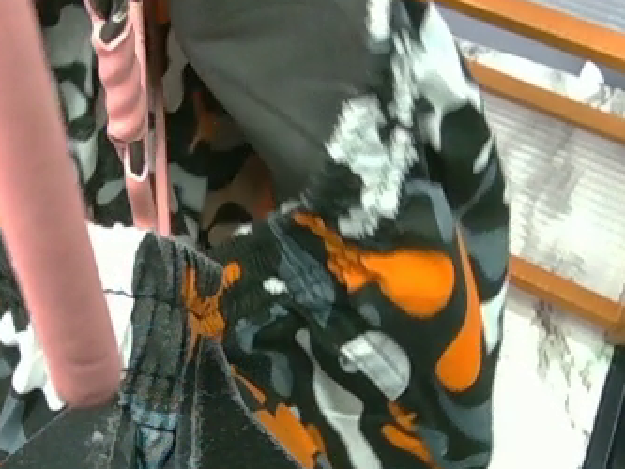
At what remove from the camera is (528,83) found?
64.0 centimetres

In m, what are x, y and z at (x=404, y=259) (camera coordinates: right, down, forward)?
(0.017, 0.005, 0.161)

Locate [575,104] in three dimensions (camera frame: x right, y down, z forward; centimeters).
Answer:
(19.1, -9.6, 63.0)

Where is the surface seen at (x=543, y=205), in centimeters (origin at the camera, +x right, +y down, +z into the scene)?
(15.4, -1.9, 57.7)

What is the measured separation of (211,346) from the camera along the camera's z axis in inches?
5.19

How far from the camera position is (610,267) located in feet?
1.798

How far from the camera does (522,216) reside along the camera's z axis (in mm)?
570

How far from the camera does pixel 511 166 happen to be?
60.0cm

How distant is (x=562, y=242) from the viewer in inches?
21.92

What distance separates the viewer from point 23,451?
0.284 feet

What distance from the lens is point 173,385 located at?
4.37 inches

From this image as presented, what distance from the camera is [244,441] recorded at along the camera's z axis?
9.2 cm
